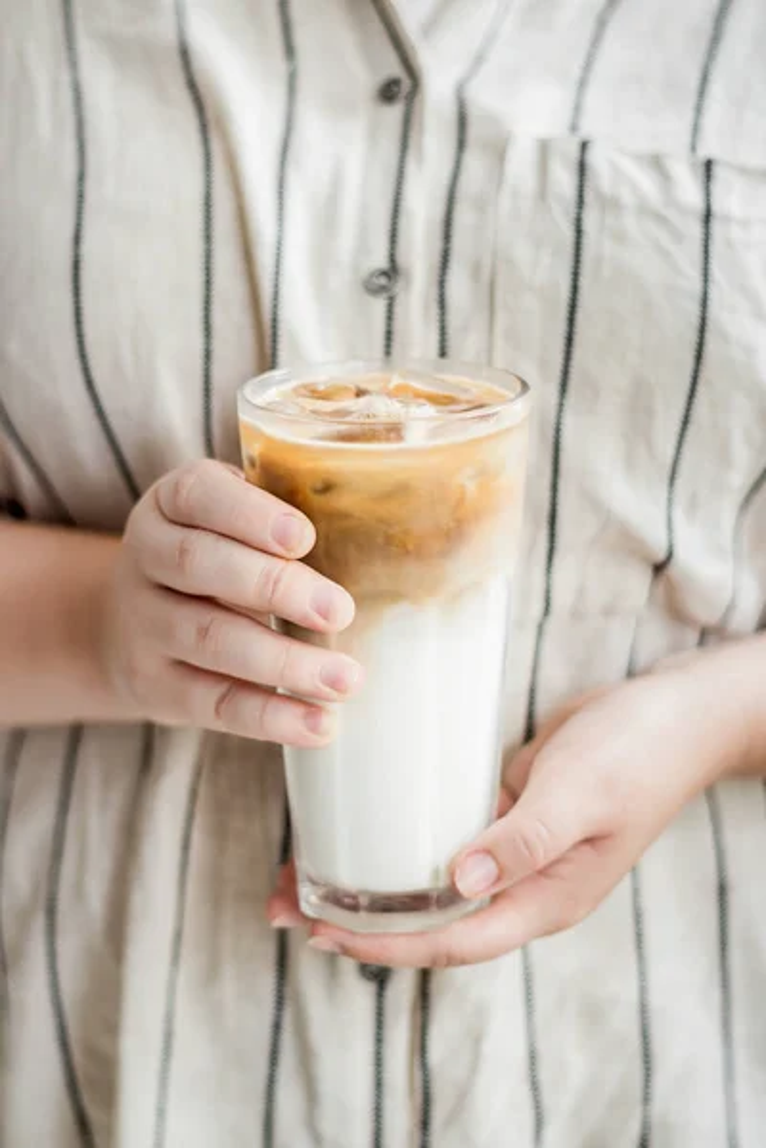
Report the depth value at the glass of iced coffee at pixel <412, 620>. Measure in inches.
Roughly 16.9 in
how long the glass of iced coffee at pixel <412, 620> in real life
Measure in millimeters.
Roughly 155 mm
